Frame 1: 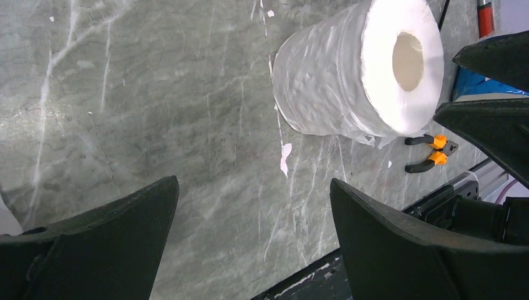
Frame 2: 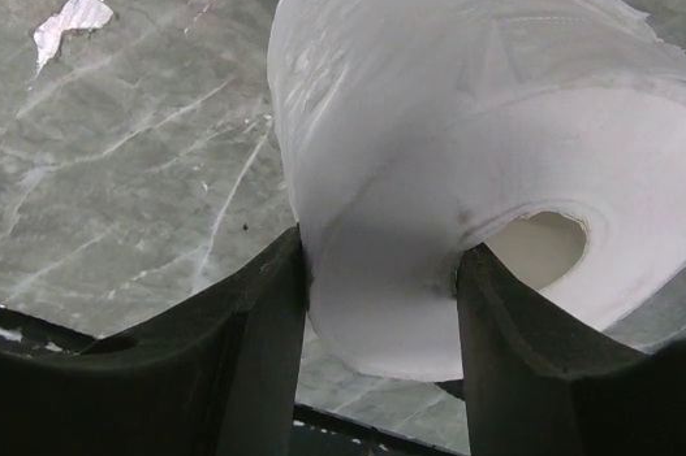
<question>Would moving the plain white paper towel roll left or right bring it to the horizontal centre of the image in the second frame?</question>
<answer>left</answer>
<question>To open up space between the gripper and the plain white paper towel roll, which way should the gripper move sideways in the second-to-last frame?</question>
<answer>left</answer>
